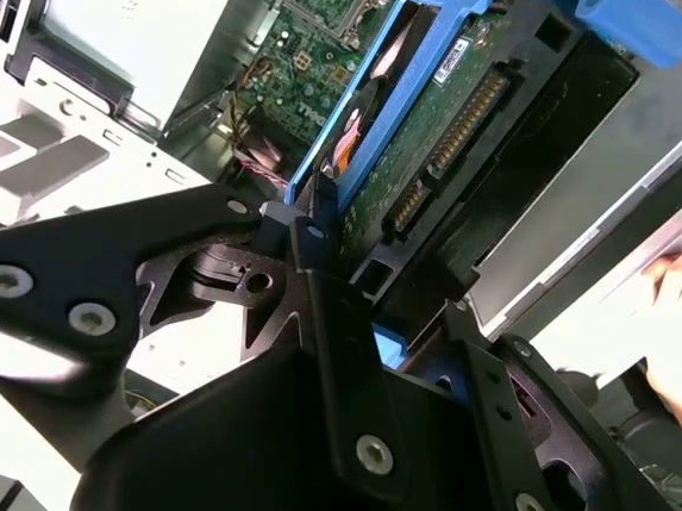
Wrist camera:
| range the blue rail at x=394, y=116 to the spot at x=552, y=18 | 51 mm |
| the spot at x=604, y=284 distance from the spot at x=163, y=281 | 496 mm |
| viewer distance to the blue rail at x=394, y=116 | 142 mm |
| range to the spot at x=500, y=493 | 71 mm |
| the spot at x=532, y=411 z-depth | 115 mm |
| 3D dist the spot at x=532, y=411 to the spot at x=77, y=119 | 254 mm |
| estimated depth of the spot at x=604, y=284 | 487 mm |
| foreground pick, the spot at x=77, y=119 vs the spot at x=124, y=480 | the spot at x=124, y=480 |
